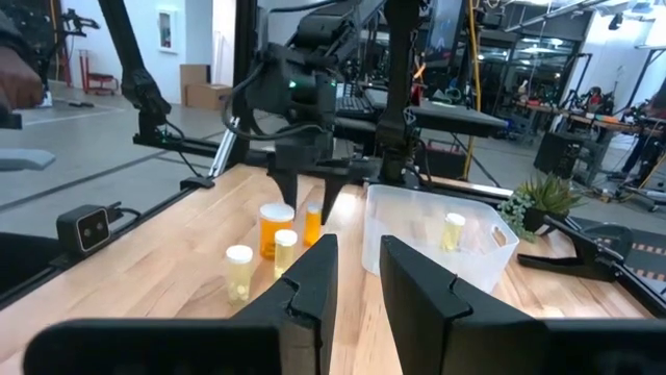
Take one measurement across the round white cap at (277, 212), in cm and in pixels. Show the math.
Physical size ≈ 4.3 cm
Edges: (260, 212), (293, 212)
Size in the image = 293 - 260 = 33 px
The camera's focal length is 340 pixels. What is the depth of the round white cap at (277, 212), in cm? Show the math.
Depth = focal length · physical size / size in the image = 340 · 4.3 / 33 = 44.3 cm
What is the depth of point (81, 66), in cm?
454.3
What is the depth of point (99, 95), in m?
5.037
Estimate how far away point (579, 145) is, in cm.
355.2
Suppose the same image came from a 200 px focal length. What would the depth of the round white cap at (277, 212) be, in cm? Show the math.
Depth = focal length · physical size / size in the image = 200 · 4.3 / 33 = 26.1 cm
